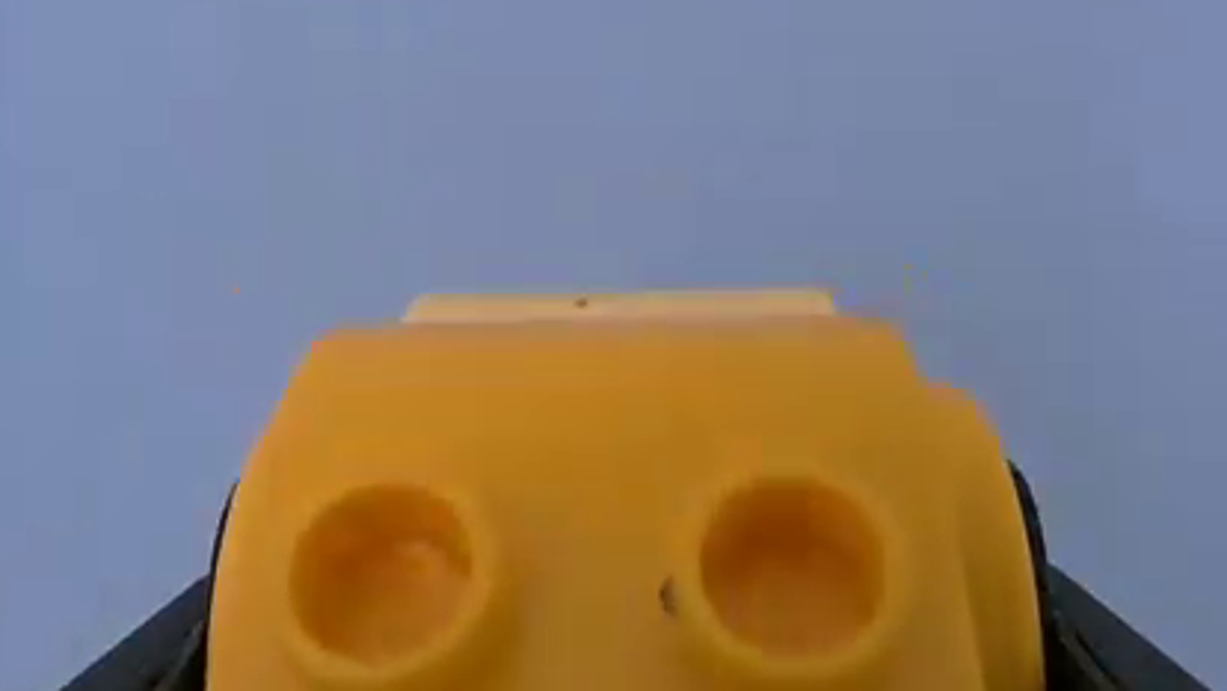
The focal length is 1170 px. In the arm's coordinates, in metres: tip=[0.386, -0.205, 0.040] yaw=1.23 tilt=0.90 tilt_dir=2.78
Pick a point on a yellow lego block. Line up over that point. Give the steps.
Yellow lego block: pixel (591, 455)
Going straight down, the gripper lands at: (631, 638)
Gap right in the picture ~ -0.003 m
Gap up in the picture ~ 0.009 m
Picture right, in the arm's axes = (cos(yaw), sin(yaw)) = (cos(1.23), sin(1.23)) = (0.334, 0.942)
Picture up, in the arm's axes = (-sin(yaw), cos(yaw)) = (-0.942, 0.334)
Move = gap right * picture right + gap up * picture up = -0.003 * (0.334, 0.942) + 0.009 * (-0.942, 0.334) = (-0.009, 0.000) m
New position = tip + move = (0.386, -0.205) + (-0.009, 0.000) = (0.377, -0.205) m
Length of the move = sqrt((-0.009)**2 + 0.000**2) = 0.009 m
Lined up before moving (within 0.02 m)? 0.009 < 0.02, so yes
